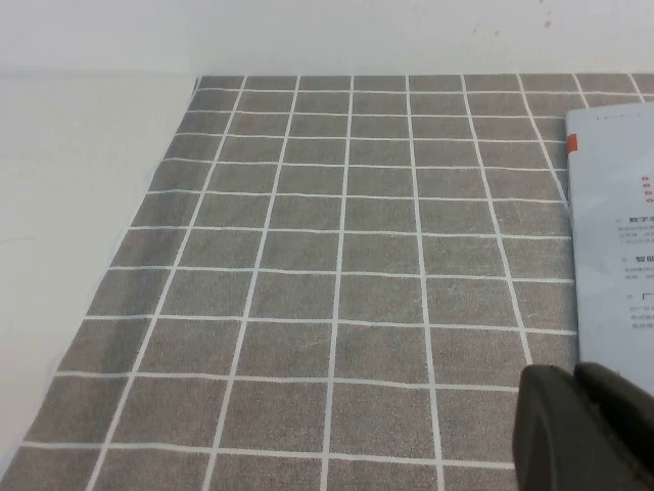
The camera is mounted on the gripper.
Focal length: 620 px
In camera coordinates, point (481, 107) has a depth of 55.1 cm.
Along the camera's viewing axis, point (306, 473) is 27.9 cm out.
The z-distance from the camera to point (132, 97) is 57.6 cm.
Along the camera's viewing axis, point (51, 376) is 32.3 cm out.
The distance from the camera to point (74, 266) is 39.1 cm.
